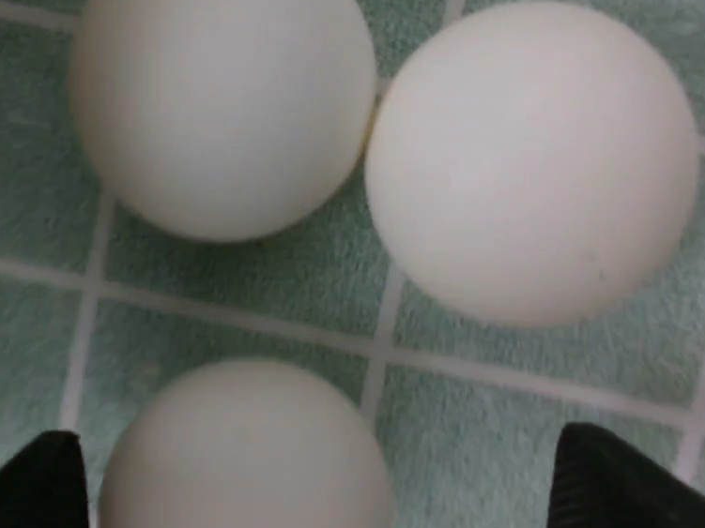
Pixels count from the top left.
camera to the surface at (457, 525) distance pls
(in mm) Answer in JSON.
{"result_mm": 139}
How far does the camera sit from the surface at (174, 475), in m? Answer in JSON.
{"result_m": 0.105}
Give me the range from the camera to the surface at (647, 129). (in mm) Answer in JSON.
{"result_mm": 97}
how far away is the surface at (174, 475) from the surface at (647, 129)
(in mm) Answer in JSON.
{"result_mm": 69}
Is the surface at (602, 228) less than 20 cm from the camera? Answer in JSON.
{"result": true}
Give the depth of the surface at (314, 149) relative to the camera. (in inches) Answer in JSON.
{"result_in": 4.2}
